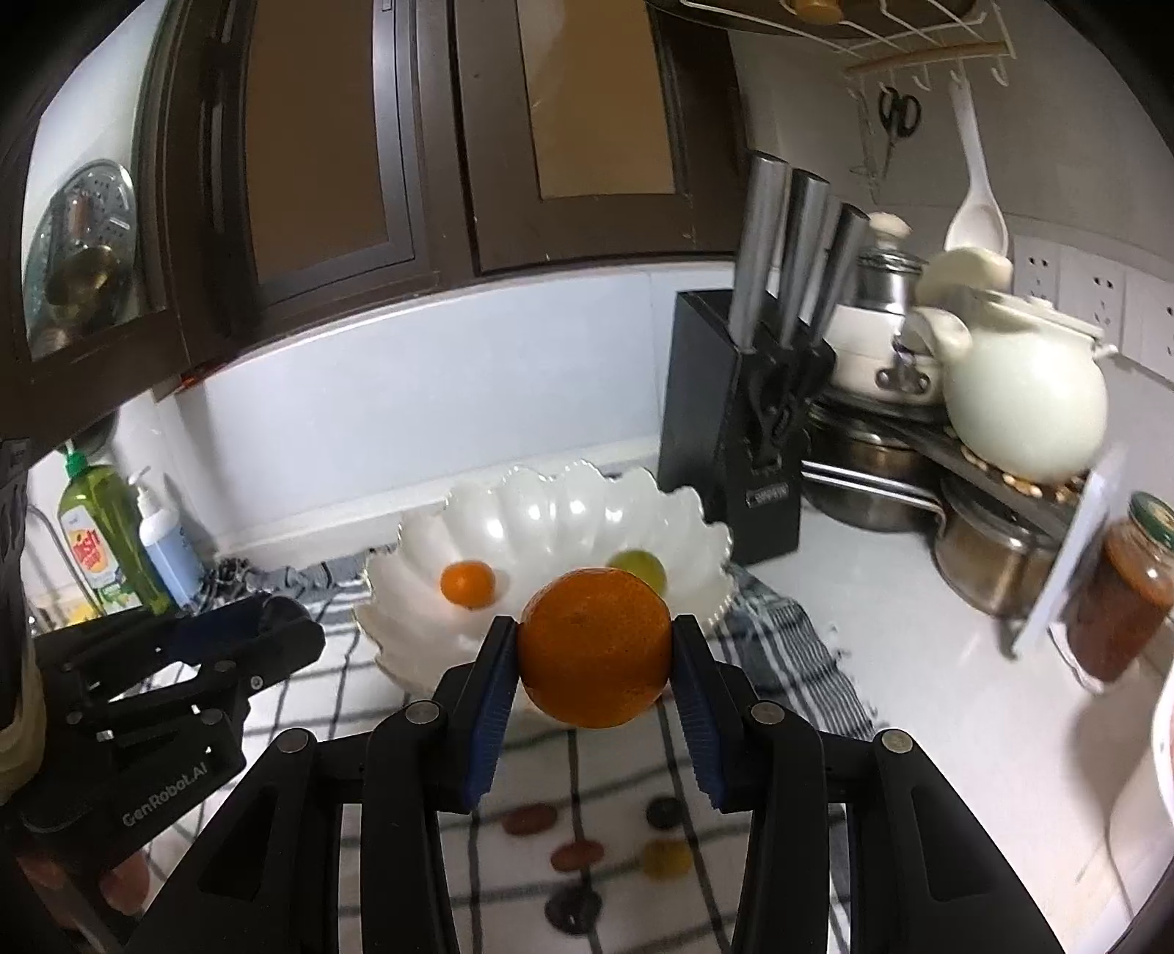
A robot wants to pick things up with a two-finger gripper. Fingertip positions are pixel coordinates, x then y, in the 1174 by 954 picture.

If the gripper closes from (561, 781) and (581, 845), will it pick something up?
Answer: No

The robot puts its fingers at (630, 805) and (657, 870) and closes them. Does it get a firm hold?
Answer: No

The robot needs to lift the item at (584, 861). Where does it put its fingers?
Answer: [[569, 831], [588, 885]]

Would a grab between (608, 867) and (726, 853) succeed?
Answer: Yes

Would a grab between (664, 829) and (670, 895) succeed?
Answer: Yes

